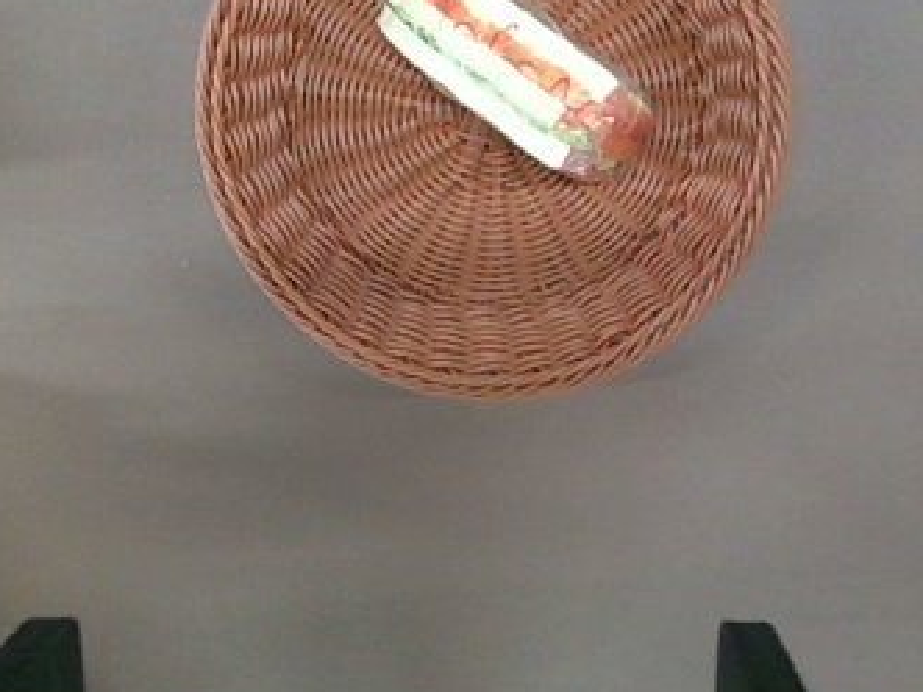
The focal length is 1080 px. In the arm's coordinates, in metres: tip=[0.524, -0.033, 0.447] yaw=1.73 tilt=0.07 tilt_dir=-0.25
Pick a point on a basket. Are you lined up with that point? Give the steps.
Basket: at (318, 170)
Going straight down, the gripper lands at: (484, 203)
Gap right in the picture ≈ -0.089 m
Gap up in the picture ≈ 0.018 m
Picture right, in the arm's axes = (cos(yaw), sin(yaw)) = (cos(1.73), sin(1.73)) = (-0.159, 0.987)
Picture up, in the arm's axes = (-sin(yaw), cos(yaw)) = (-0.987, -0.159)
Move = gap right × picture right + gap up × picture up = -0.089 × (-0.159, 0.987) + 0.018 × (-0.987, -0.159) = (-0.004, -0.091) m
New position = tip + move = (0.524, -0.033) + (-0.004, -0.091) = (0.520, -0.124) m
Distance to move = √((-0.004)² + (-0.091)²) = 0.091 m
Lined up (within 0.02 m)? 0.091 ≥ 0.02, so no
